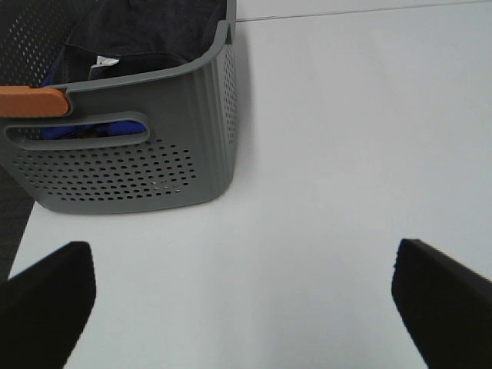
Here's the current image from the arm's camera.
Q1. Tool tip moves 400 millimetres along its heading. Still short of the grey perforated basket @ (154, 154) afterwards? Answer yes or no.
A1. No

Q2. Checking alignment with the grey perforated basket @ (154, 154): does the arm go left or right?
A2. Left

